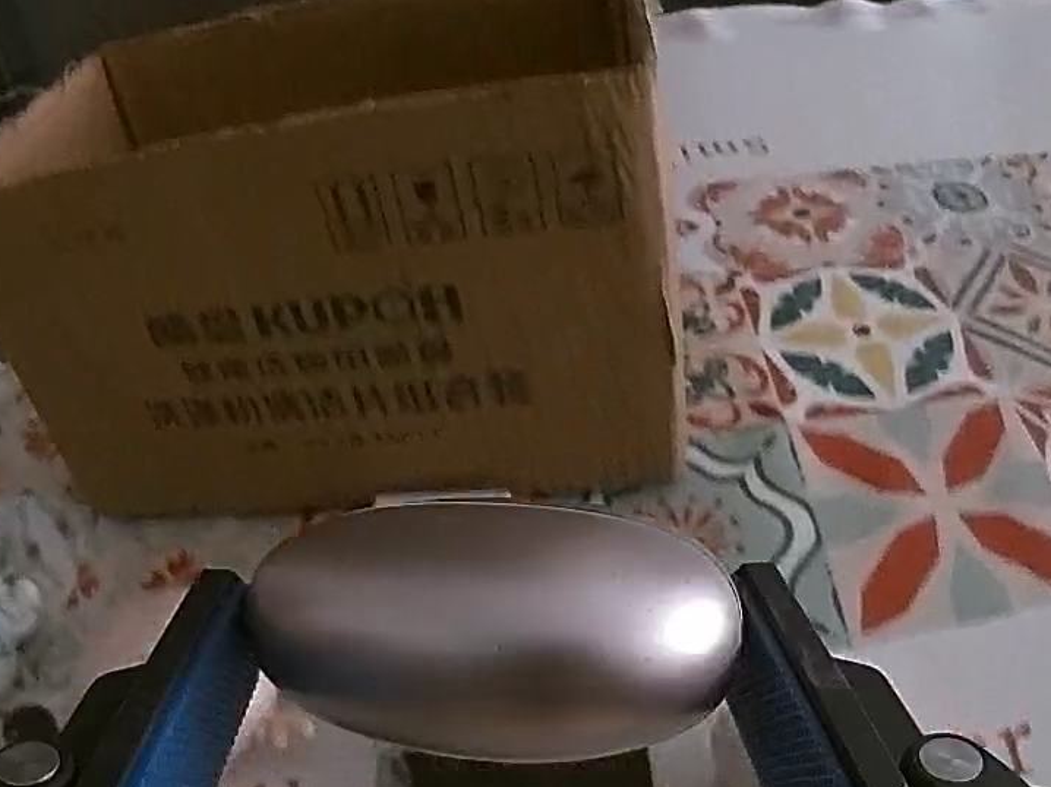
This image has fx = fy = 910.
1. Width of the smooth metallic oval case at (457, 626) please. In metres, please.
0.031 m.
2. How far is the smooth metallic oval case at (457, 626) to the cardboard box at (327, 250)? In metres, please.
0.170 m.
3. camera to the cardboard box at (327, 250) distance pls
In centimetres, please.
25.1 cm.
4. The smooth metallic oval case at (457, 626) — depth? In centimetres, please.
9.8 cm.
